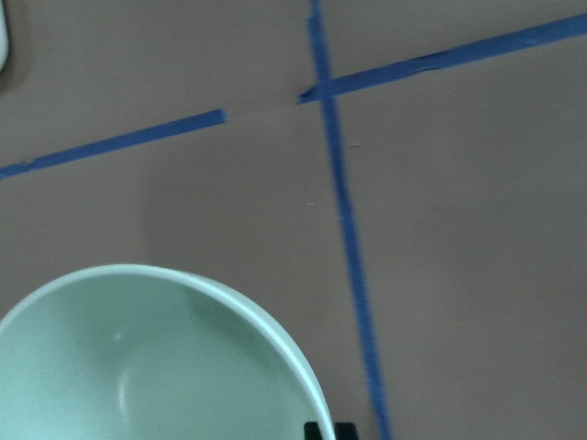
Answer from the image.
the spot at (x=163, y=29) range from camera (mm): 299
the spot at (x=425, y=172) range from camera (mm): 244
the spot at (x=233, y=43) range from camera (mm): 281
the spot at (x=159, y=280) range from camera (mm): 183
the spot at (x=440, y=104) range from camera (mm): 239
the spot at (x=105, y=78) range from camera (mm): 319
